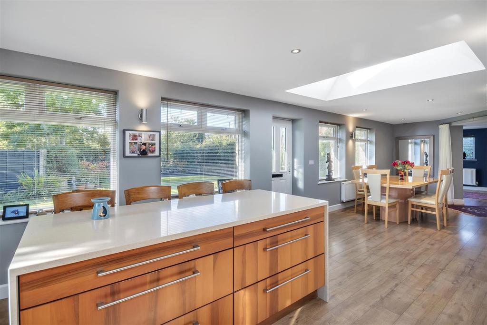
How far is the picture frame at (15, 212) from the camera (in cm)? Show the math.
Endpoints: (2, 213), (29, 211)
Actual span ≈ 26.9 cm
Span in pixels = √((29 - 2)² + (213 - 211)²) = 27 px
Focal length ≈ 230 px
Distance = focal length × actual span / span in pixels = 230 × 26.9 / 27 = 229.1 cm
